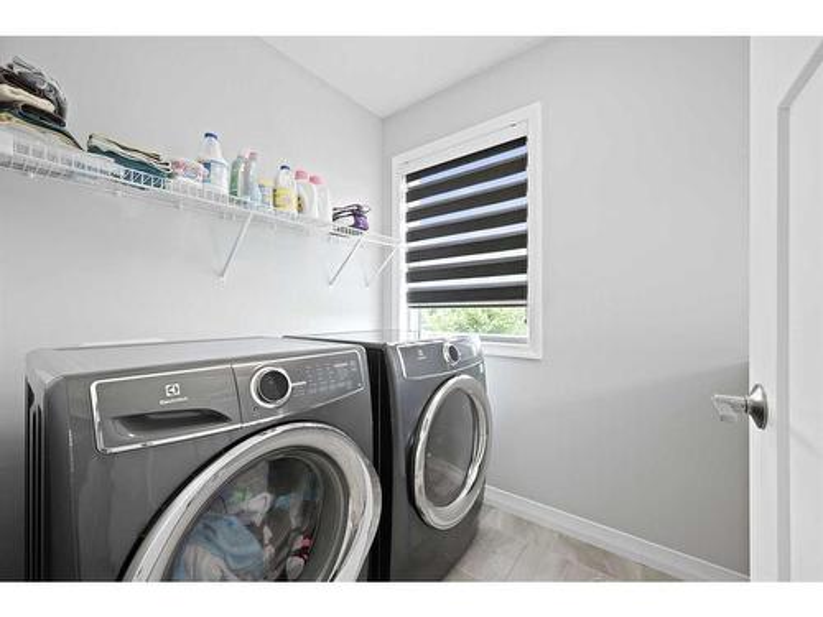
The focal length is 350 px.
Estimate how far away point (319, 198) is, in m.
1.764
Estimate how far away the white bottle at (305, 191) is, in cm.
168.9
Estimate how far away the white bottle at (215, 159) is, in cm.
135.3
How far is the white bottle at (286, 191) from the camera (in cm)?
158.2
